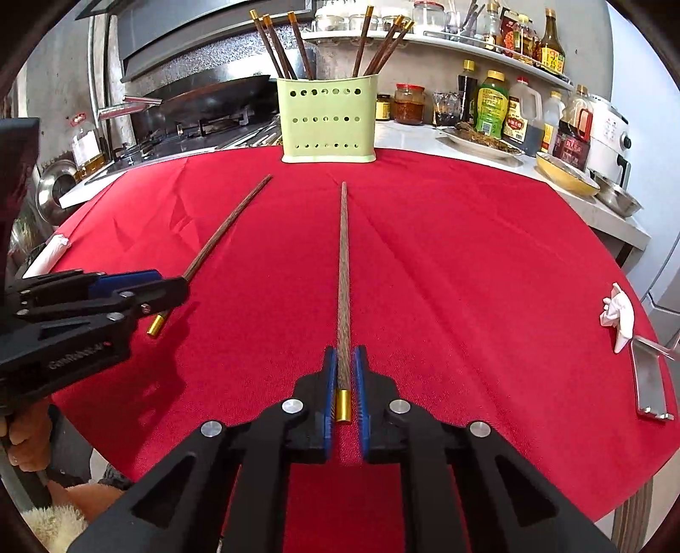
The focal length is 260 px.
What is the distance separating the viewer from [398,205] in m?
0.252

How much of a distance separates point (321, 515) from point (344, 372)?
72 millimetres

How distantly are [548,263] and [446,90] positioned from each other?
0.733 m

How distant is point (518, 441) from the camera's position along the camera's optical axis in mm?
95

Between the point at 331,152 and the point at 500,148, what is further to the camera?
the point at 500,148

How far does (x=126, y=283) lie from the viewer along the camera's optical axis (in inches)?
5.02

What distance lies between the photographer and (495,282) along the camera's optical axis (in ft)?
0.576

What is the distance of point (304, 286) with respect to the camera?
172 millimetres

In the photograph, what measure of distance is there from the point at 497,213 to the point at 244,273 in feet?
0.883

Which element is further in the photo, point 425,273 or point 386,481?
point 425,273

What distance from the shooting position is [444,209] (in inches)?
9.80

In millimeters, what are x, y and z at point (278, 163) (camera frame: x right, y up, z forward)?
(-97, 191, 353)

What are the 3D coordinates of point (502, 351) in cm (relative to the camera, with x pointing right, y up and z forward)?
(9.6, -3.7, 13.4)

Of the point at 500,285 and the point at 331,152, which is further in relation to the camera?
the point at 331,152

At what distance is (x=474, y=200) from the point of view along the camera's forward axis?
0.271 metres

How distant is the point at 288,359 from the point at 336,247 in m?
0.099

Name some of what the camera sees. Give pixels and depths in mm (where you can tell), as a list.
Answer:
- crumpled white tissue (616, 311)
- wok (213, 98): 461 mm
- pale green perforated holder (327, 119): 307 mm

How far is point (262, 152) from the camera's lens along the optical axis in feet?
1.316
